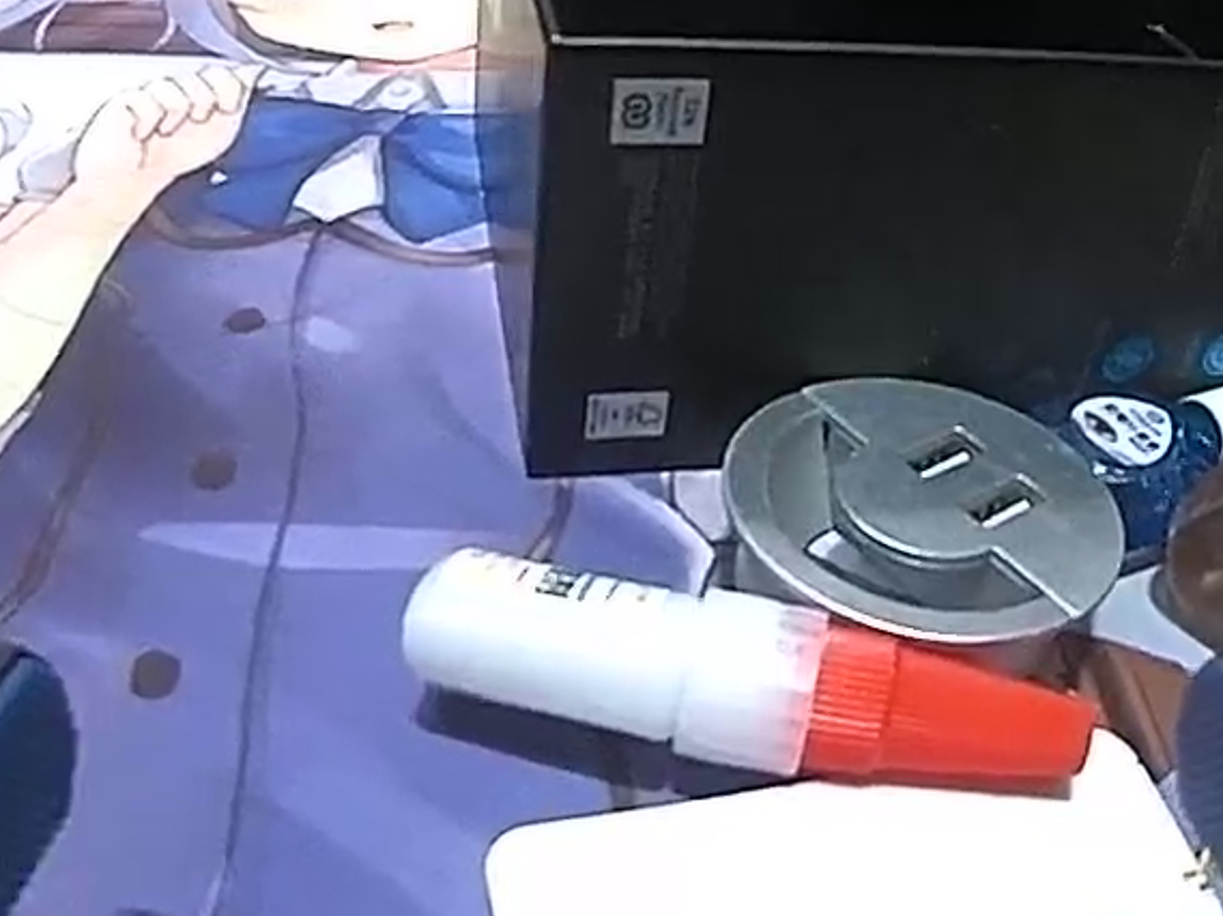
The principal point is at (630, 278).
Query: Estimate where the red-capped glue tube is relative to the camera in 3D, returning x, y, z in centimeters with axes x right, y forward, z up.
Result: 1.1, 15.2, -4.9
